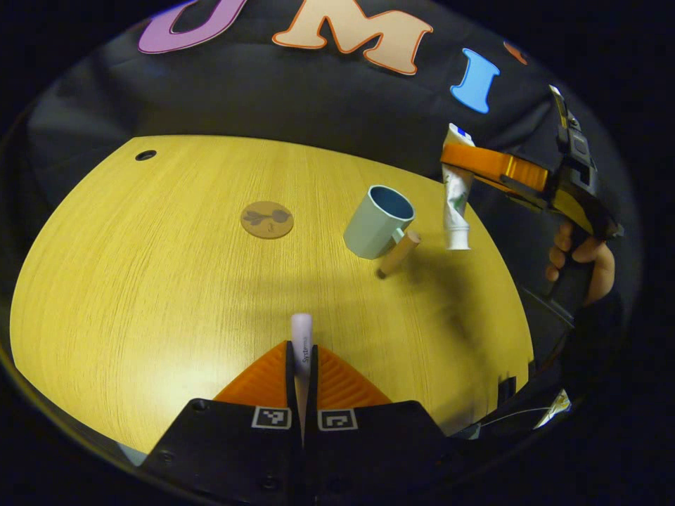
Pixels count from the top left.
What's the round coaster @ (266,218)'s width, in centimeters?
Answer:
Somewhere near 8.4 cm.
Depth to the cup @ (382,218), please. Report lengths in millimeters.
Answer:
284 mm or so.
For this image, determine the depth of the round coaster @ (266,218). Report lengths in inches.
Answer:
Its depth is about 13.7 in.
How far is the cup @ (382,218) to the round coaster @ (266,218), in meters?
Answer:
roughly 0.177 m
